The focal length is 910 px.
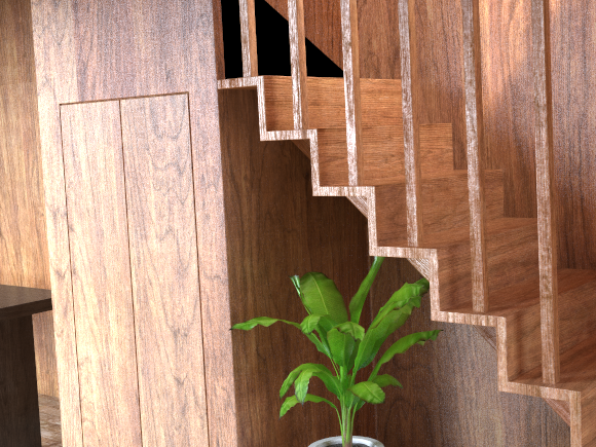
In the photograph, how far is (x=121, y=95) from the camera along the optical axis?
3.31 metres

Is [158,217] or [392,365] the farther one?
[392,365]

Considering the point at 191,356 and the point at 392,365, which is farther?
the point at 392,365

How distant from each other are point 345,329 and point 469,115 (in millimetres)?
699

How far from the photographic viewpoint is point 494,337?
2.86 meters

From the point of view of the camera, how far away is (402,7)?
2.57 metres

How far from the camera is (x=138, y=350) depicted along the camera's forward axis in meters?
3.40

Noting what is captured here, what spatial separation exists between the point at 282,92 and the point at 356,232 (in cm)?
88

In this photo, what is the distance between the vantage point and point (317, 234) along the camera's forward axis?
3446 millimetres

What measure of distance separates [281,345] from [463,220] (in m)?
0.80

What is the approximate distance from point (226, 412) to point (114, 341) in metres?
0.60

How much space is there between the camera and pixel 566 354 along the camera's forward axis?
2.71 m

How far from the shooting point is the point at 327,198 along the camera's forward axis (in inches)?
137

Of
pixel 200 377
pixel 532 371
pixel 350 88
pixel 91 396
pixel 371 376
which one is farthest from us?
pixel 91 396

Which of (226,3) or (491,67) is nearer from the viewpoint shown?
(491,67)

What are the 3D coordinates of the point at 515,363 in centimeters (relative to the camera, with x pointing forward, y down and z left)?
(249, 38, -60)

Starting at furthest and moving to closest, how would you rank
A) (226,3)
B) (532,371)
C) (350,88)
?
(226,3) → (350,88) → (532,371)

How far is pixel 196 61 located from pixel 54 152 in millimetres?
856

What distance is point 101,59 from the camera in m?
3.36

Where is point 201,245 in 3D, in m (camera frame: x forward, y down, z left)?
(3.13, 0.07, 0.33)

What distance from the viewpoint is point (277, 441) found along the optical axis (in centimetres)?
329

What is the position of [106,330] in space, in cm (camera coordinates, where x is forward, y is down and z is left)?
(351, 41, 73)

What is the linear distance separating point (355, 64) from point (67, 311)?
65.2 inches
